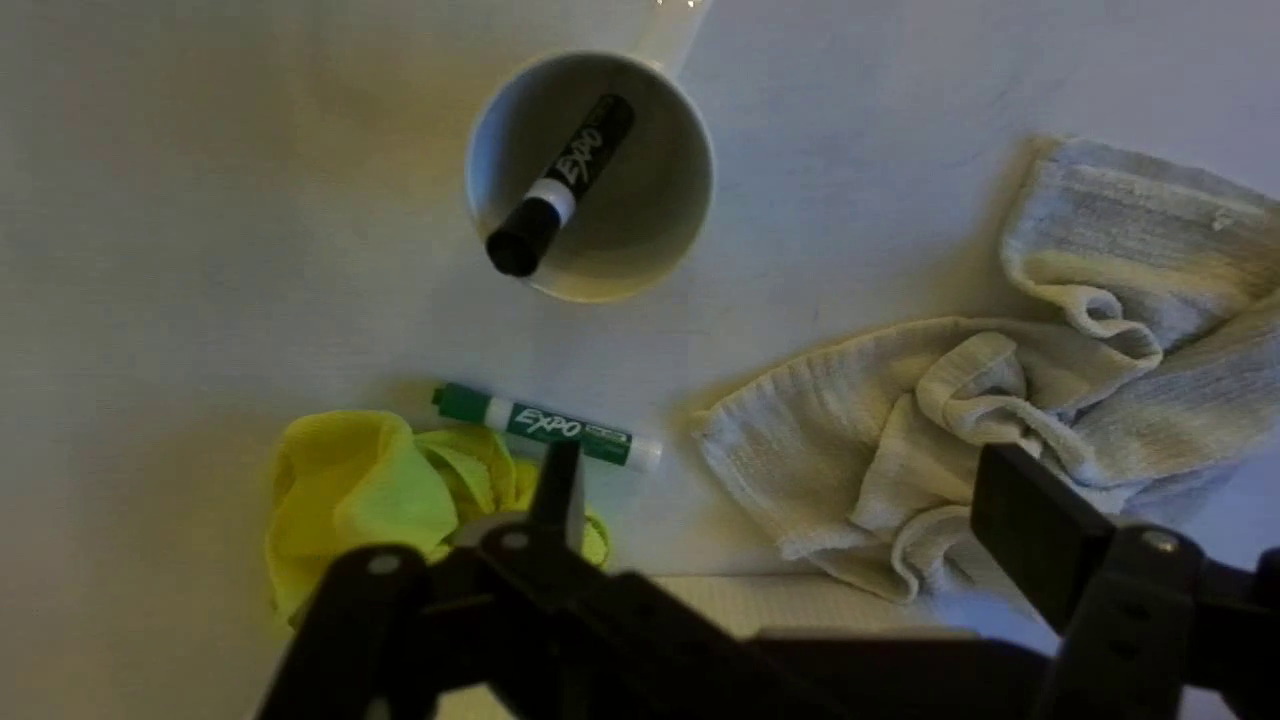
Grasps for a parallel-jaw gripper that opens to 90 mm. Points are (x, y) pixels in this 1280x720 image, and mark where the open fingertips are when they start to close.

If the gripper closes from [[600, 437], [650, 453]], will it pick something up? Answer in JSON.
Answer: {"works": false, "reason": "too_narrow"}

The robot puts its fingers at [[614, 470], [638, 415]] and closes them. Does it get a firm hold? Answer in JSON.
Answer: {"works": true}

